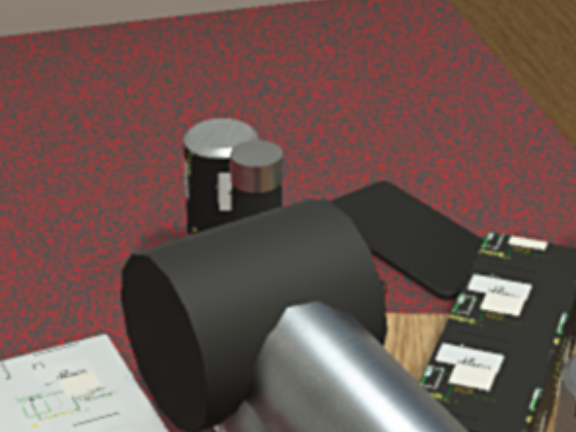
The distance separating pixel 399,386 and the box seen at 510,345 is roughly 34 cm.
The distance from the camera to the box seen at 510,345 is 100 cm.
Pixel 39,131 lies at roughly 139 cm from the camera.
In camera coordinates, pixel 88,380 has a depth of 106 cm.
